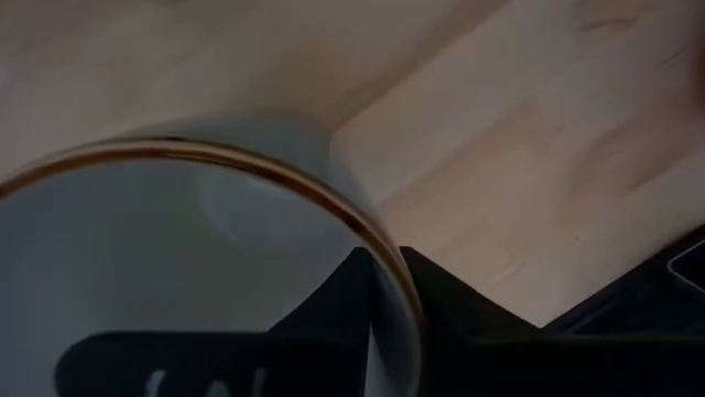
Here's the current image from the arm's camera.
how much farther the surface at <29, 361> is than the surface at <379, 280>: 2.2 in.
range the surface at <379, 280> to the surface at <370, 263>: 0.2 in.
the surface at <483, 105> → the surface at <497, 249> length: 3.6 in.
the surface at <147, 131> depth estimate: 6.3 in.
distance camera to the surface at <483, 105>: 7.2 in.
